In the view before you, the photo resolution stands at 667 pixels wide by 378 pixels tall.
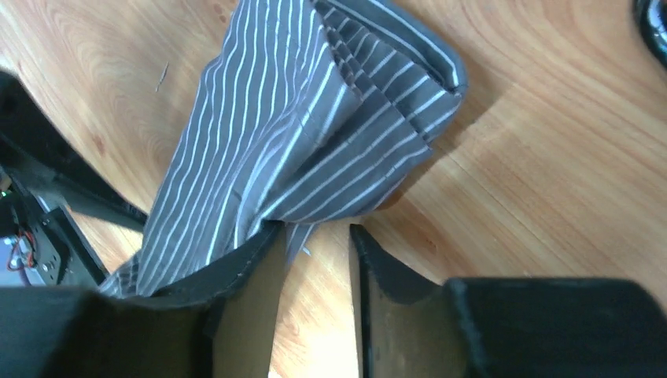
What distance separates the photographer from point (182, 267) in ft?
0.587

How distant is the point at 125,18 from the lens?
203 mm

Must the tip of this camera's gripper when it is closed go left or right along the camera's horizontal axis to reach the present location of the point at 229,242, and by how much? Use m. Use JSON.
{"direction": "left", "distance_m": 0.040}

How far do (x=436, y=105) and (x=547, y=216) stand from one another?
0.052m

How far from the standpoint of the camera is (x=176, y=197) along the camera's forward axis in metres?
0.181

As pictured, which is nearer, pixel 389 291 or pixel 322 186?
pixel 389 291

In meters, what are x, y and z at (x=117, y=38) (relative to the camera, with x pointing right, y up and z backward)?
(-0.135, 0.094, -0.212)

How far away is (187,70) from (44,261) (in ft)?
1.139

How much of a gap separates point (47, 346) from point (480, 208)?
0.121m

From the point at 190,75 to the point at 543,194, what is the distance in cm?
17.6

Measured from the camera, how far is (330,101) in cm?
10.6

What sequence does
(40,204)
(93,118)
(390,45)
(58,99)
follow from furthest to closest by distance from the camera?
(40,204) > (58,99) > (93,118) > (390,45)

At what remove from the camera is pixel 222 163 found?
0.531 feet

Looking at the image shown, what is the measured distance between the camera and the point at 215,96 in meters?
0.164

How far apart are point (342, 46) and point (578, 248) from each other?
0.101 m

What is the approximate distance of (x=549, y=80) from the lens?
0.101 metres

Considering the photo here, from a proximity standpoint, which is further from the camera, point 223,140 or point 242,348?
point 223,140

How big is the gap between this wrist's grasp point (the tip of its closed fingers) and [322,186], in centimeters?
3.2

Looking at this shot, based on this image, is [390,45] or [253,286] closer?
[253,286]

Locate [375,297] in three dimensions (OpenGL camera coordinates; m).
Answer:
(0.010, -0.024, -0.074)

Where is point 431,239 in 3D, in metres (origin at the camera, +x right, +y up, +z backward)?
(0.040, -0.021, -0.134)

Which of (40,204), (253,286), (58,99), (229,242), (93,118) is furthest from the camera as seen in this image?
(40,204)

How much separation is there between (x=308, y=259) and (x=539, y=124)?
0.117 meters

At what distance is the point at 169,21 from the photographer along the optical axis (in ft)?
0.599

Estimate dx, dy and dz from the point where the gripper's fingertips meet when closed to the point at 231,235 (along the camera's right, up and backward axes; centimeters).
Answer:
(-3.8, -0.3, -0.1)

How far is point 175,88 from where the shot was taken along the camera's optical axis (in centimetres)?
19.4

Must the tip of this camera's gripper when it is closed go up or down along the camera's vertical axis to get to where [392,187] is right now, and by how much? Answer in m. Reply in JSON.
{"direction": "up", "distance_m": 0.018}
